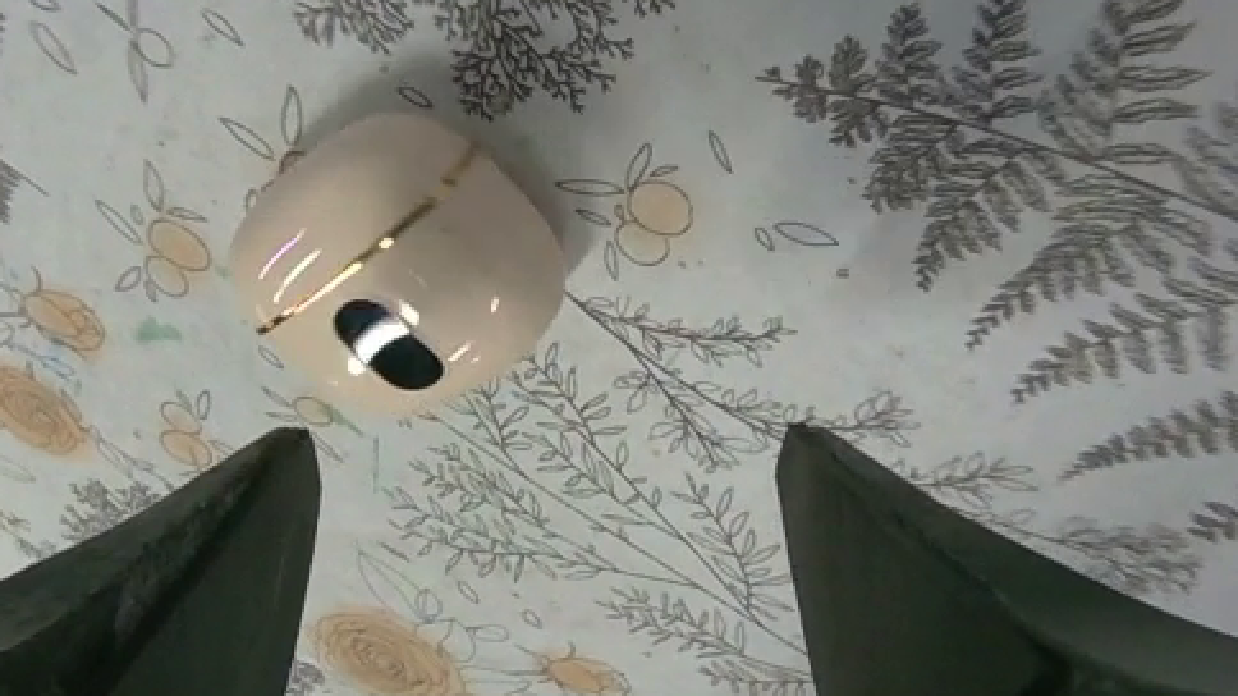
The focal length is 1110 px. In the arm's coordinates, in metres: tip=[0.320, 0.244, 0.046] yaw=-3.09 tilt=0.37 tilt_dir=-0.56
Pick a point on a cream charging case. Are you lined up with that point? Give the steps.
Cream charging case: at (395, 262)
Where the gripper would land: (623, 278)
Offset right in the image ≈ -0.027 m
Offset up in the image ≈ 0.014 m
Image right, in the arm's axes = (cos(yaw), sin(yaw)) = (cos(-3.09), sin(-3.09)) = (-0.999, -0.052)
Image up, in the arm's axes = (-sin(yaw), cos(yaw)) = (0.052, -0.999)
Move = offset right * image right + offset up * image up = -0.027 * (-0.999, -0.052) + 0.014 * (0.052, -0.999) = (0.028, -0.013) m
New position = tip + move = (0.320, 0.244) + (0.028, -0.013) = (0.348, 0.231) m
Length of the move = sqrt(0.028^2 + (-0.013)^2) = 0.031 m
Lined up (within 0.02 m)? 0.031 >= 0.02, so no
